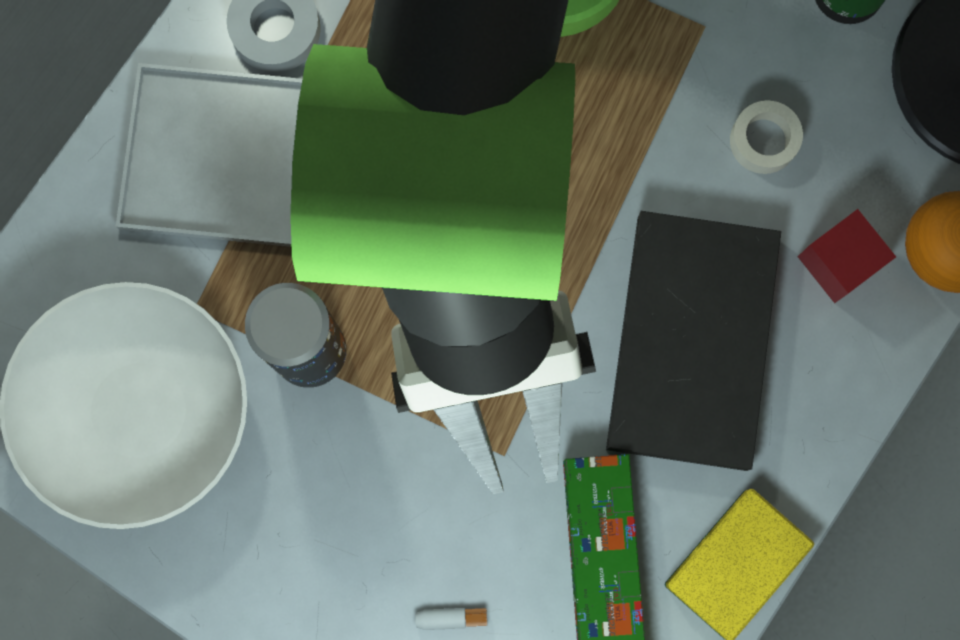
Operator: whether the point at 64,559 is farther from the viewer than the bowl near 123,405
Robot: Yep.
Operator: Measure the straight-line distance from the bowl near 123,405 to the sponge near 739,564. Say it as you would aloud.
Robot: Forty-four centimetres.
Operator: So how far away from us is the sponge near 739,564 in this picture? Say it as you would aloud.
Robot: One hundred five centimetres.
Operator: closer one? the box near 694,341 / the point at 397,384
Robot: The point at 397,384.
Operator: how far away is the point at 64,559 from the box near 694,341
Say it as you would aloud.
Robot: Ninety-two centimetres.
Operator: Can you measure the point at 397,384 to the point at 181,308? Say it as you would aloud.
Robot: Forty-two centimetres.
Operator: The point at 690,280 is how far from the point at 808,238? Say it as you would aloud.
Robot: Ten centimetres.
